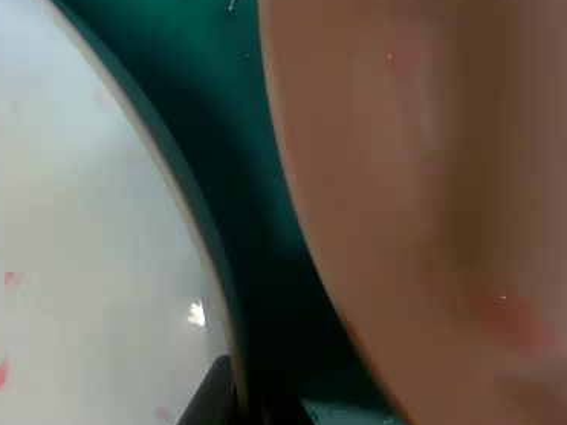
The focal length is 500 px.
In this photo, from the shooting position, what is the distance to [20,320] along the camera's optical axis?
4.46 inches

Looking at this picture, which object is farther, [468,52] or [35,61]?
[35,61]

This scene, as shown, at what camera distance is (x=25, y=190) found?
0.333ft

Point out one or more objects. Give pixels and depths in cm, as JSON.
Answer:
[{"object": "white plate", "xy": [524, 159], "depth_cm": 7.1}]

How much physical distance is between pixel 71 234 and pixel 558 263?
8.8cm

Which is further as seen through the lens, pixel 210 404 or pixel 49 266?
pixel 49 266

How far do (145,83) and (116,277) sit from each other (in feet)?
0.132

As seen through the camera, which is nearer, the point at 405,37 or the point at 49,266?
the point at 405,37

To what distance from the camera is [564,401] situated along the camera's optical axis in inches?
3.21

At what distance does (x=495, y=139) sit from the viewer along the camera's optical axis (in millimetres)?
71

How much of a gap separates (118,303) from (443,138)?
7.1 centimetres

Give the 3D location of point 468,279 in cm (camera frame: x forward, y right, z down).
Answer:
(7.8, 2.8, 1.0)

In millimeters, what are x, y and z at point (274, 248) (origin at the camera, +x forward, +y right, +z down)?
(90, -2, 6)

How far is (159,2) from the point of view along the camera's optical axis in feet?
0.265

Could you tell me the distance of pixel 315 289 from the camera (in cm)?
9.0

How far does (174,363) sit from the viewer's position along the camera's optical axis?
0.102 metres

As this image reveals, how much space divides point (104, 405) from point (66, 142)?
2.40 inches

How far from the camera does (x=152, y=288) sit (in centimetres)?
9.9
